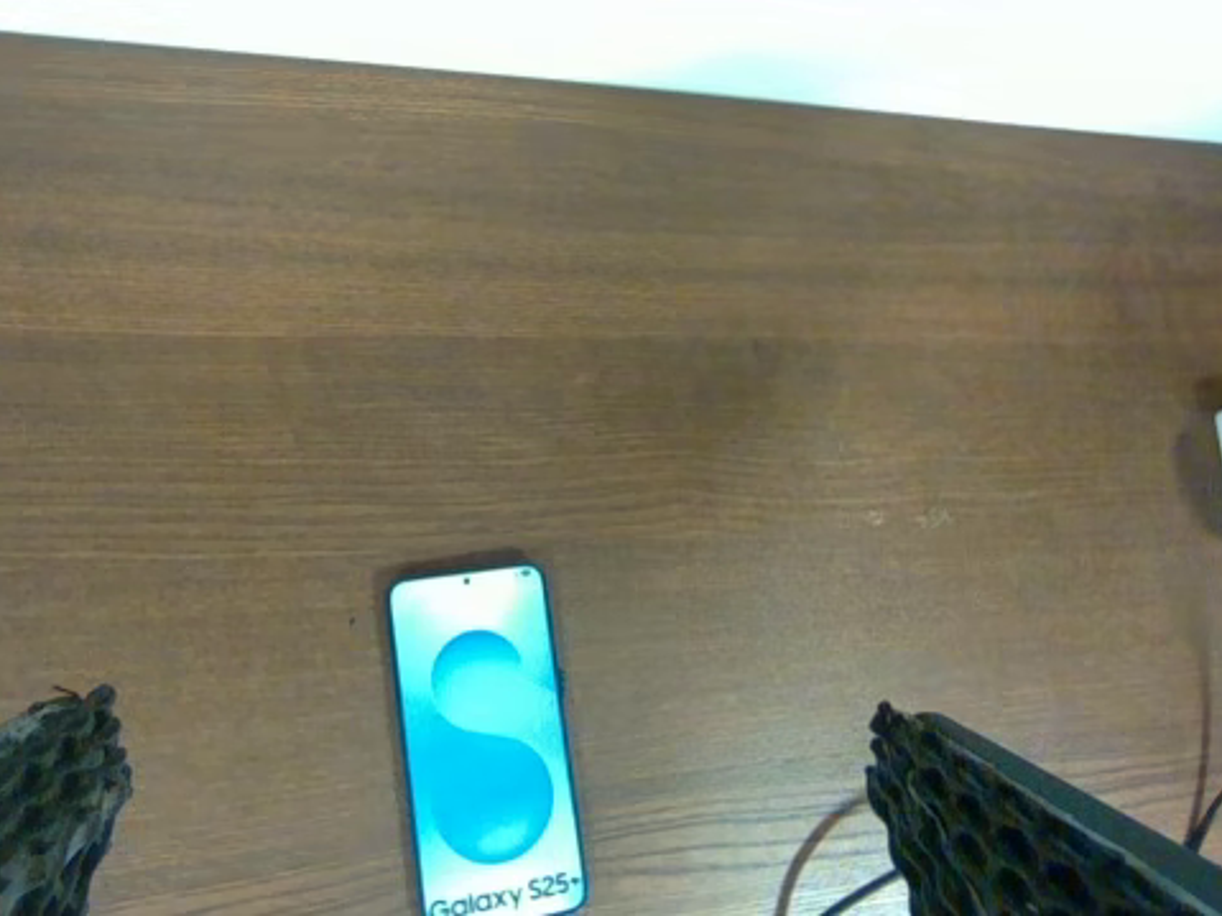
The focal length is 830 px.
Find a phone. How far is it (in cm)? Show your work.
Location: (475, 657)
Edges: (405, 755), (565, 736)
Size in the image = √((565 − 405)² + (755 − 736)²) = 161 px
Physical size ≈ 7.4 cm
Depth = focal length × physical size ÷ size in the image = 830 × 7.4 ÷ 161 = 38.1 cm
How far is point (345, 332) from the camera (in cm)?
40.4
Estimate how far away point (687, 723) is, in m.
0.41
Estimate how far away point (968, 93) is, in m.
0.50
